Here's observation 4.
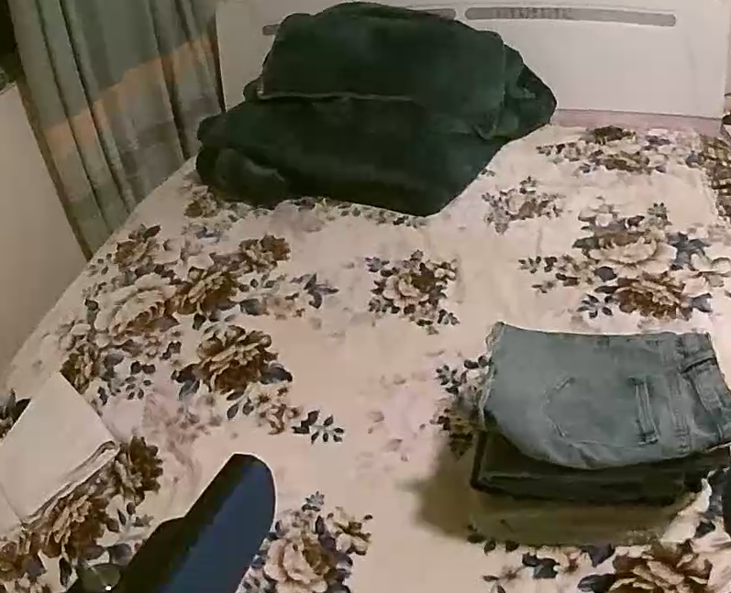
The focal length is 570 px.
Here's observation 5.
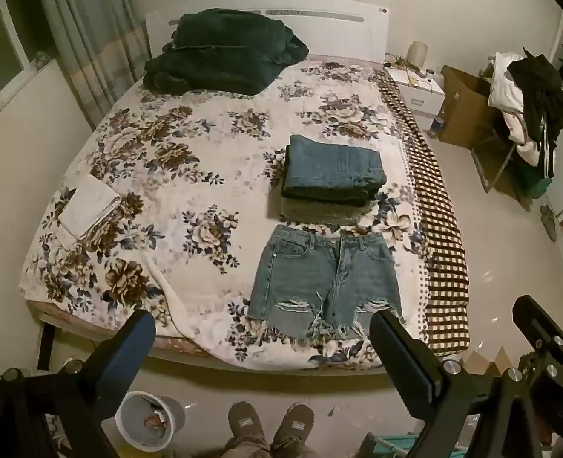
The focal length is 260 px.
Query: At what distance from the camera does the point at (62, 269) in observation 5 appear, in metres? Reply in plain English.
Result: Measured from the camera, the point at (62, 269) in observation 5 is 0.74 metres away.
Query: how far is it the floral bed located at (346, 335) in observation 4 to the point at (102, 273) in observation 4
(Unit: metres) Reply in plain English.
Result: The floral bed located at (346, 335) in observation 4 and the point at (102, 273) in observation 4 are 0.74 metres apart.
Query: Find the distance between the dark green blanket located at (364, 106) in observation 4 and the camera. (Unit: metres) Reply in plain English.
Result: The depth of the dark green blanket located at (364, 106) in observation 4 is 1.46 metres.
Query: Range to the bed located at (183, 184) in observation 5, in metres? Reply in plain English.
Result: The distance from the camera to the bed located at (183, 184) in observation 5 is 0.96 metres.
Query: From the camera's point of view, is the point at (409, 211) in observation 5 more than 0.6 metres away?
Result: Yep
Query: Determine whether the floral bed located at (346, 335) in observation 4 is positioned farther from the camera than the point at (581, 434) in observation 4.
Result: Yep
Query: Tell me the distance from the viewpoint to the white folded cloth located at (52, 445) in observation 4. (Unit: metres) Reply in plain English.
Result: Relative to the camera, the white folded cloth located at (52, 445) in observation 4 sits at a depth of 0.94 metres.
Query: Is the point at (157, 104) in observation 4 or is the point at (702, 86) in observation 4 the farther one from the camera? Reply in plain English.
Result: When the point at (157, 104) in observation 4 and the point at (702, 86) in observation 4 are compared by camera distance, the farther is the point at (157, 104) in observation 4.
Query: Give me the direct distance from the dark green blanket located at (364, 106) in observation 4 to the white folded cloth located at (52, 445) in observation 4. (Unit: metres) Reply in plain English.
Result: The direct distance between the dark green blanket located at (364, 106) in observation 4 and the white folded cloth located at (52, 445) in observation 4 works out to 1.12 metres.
